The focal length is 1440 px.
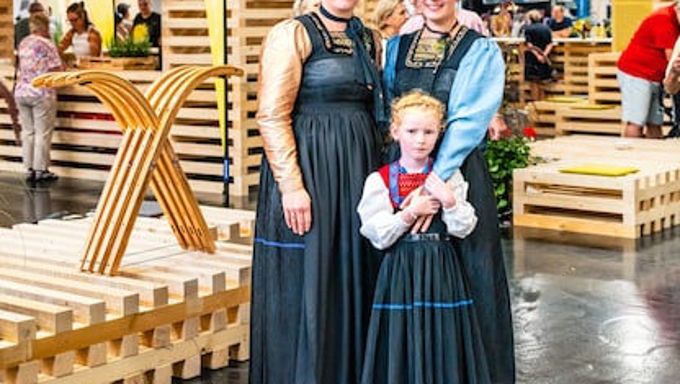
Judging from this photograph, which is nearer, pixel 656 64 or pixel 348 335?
pixel 348 335

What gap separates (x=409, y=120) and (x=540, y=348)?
2.09 m

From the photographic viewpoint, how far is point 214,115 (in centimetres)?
1157

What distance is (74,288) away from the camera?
5.59 meters

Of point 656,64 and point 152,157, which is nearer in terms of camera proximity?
point 152,157

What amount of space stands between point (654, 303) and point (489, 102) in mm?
2953

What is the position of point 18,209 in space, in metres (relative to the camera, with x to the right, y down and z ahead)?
(-2.44, 0.14, 10.94)

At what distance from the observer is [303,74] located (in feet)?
15.2

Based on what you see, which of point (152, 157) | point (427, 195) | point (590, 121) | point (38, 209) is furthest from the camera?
point (590, 121)

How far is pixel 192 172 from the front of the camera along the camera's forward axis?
470 inches

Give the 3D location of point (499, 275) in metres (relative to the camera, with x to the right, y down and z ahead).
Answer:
(0.51, 0.27, 4.61)

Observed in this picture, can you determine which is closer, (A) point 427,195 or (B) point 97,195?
(A) point 427,195

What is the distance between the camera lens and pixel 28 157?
41.7 ft

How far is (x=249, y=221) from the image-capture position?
280 inches

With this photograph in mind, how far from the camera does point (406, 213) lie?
14.3 feet

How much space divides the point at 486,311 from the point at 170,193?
2.05 meters

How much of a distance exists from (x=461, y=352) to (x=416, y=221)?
430 millimetres

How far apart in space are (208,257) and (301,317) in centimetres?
172

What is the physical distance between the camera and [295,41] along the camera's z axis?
4.57m

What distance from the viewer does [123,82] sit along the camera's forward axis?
19.1ft

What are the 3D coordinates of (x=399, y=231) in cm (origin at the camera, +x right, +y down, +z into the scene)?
(18, 12, 439)

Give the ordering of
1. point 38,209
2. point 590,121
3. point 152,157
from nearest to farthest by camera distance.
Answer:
point 152,157
point 38,209
point 590,121

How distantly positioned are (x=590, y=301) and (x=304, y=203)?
3008 mm
